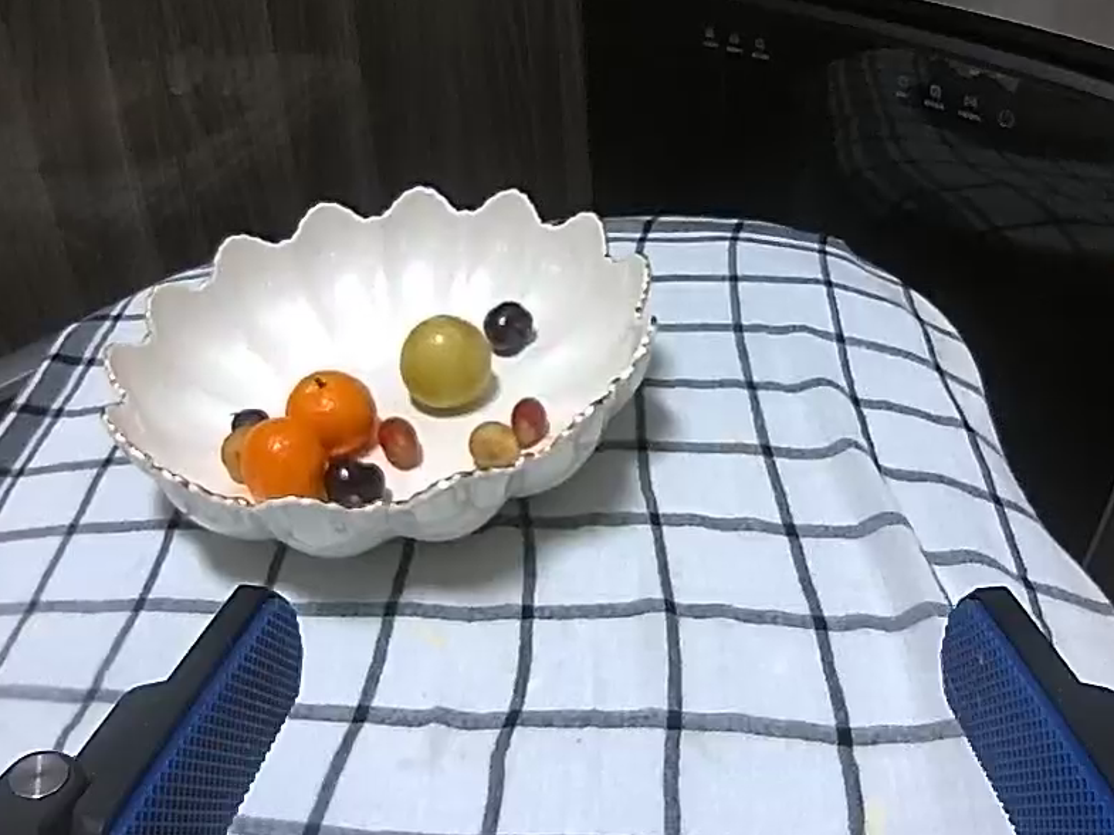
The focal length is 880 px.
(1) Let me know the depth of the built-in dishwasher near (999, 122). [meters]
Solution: 0.525m
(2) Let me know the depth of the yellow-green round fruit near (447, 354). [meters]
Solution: 0.435m
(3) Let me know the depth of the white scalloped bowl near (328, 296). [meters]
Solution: 0.519m
